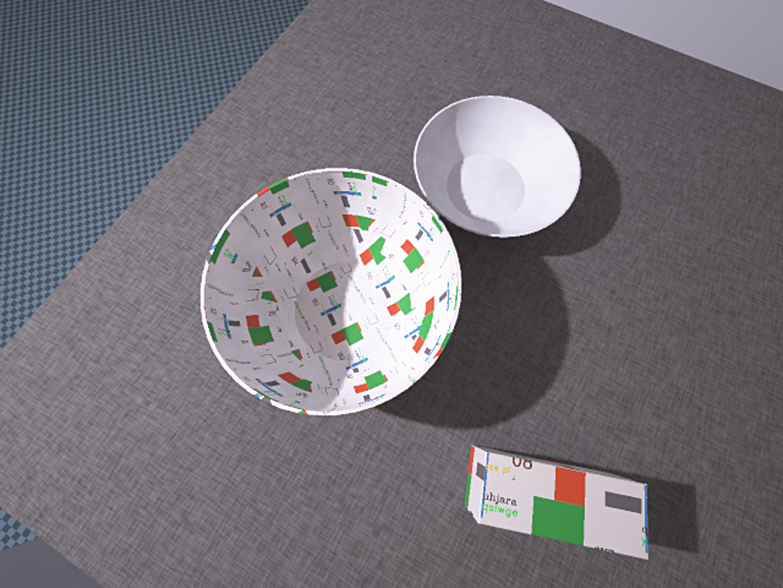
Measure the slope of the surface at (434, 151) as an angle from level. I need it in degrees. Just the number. 48
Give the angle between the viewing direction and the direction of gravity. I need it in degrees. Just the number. 17
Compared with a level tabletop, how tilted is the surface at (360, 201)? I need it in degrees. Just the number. 71
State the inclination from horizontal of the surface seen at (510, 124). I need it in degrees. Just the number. 49
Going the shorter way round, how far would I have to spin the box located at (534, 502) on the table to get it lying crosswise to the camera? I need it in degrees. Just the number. 11
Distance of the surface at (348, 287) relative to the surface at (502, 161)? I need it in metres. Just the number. 0.24
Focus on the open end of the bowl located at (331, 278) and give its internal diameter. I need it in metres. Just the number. 0.20
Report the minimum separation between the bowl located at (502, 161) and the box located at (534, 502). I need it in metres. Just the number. 0.20
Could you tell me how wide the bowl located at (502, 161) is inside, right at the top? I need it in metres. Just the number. 0.17
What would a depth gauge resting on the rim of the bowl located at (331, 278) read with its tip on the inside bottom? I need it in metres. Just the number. 0.09
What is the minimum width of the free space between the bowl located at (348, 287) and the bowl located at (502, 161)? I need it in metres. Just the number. 0.03
